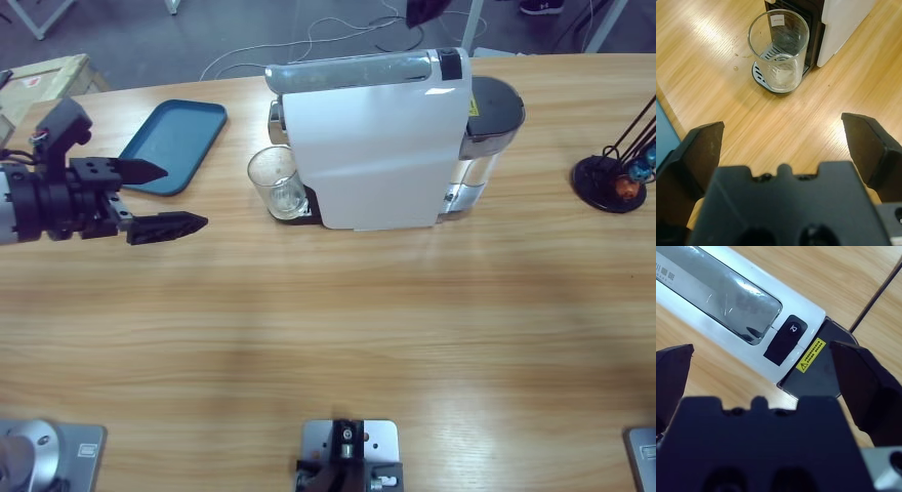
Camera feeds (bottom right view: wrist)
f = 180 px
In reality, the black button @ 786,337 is 2.0 centimeters wide.
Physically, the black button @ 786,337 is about 4.7 centimeters in length.
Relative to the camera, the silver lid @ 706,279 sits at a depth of 17.3 centimeters.
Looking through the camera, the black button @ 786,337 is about 16.7 centimeters away.
